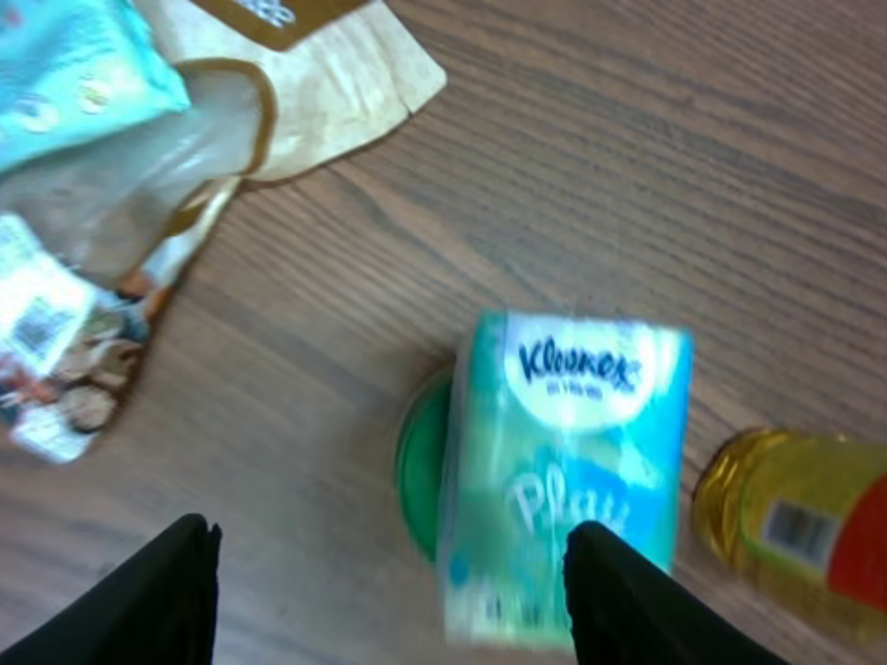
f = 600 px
> is the gripper right of the yellow bottle at x=854, y=529? Reply YES or NO.
NO
> As seen in the picture, which way should the gripper move horizontally to close the gap between itself and the teal packet at x=571, y=385?
Right
> Along the horizontal axis, does the gripper sit right of the Pantree pouch at x=26, y=274? Reply YES or NO.
YES
> Quick one: in the image, is the Pantree pouch at x=26, y=274 down or up from the yellow bottle at x=854, y=529?
Up
> vertically in the picture, does the Pantree pouch at x=26, y=274 go down or up to reach the teal packet at x=571, y=385?
Down
